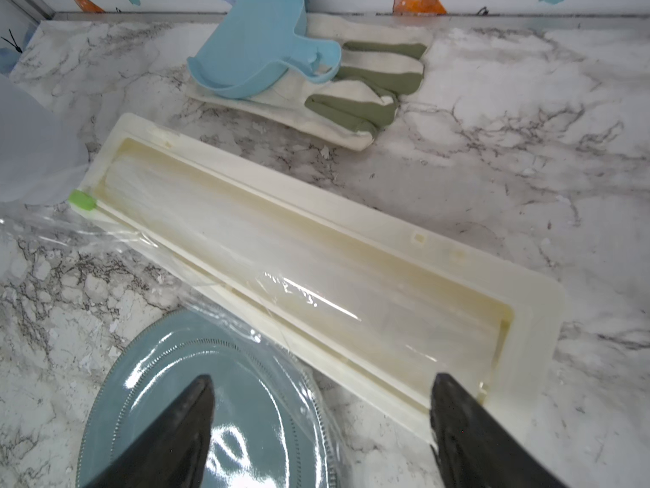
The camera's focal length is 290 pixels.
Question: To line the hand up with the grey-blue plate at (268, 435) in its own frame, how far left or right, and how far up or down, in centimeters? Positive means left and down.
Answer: (3.7, 14.5)

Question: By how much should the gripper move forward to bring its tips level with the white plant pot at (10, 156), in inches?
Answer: 8.6

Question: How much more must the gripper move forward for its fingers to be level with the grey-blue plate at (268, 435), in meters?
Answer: 0.070

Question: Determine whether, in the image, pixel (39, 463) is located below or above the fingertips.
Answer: below

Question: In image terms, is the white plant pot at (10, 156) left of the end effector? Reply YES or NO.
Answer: YES

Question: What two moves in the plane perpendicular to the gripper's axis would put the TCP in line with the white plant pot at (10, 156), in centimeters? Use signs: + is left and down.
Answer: (30.3, -2.3)

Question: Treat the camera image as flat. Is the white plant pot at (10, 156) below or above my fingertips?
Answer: above

